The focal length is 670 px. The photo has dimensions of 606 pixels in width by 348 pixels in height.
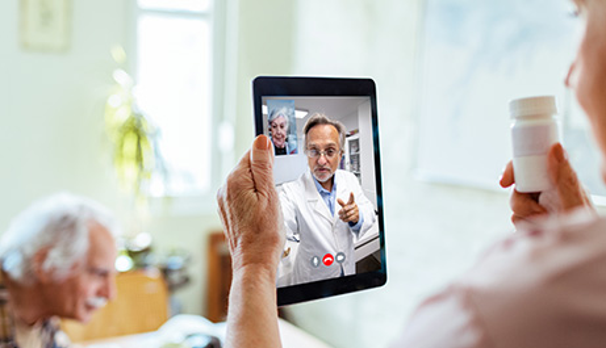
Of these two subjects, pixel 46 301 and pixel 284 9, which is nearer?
pixel 46 301

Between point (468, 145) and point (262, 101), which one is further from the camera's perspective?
point (468, 145)

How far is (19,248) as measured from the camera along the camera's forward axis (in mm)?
1800

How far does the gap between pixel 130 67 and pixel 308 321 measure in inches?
70.1

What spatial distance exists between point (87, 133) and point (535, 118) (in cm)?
311

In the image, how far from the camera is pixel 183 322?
87.3 inches

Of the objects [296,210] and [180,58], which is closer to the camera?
[296,210]

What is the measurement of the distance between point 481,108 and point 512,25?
0.34 meters

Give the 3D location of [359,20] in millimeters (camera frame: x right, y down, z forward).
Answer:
(293, -800, 3460)

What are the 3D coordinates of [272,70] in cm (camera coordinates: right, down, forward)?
(-18, -62, 395)

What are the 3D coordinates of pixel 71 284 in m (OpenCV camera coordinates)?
(-0.66, 0.32, 1.88)

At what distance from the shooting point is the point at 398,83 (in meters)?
3.20

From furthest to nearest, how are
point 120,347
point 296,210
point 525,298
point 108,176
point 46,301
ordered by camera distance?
point 108,176
point 120,347
point 46,301
point 296,210
point 525,298

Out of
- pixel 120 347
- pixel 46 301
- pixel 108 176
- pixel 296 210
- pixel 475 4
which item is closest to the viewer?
pixel 296 210

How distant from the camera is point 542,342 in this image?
0.42m

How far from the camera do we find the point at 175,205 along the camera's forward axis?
386 centimetres

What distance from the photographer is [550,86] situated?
8.03 feet

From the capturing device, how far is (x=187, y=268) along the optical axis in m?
3.81

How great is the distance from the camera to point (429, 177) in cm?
301

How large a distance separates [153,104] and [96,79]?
1.17 ft

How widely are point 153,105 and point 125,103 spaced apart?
1.14 feet

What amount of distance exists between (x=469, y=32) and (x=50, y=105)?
2128 mm

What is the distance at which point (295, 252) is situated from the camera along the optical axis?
0.84m
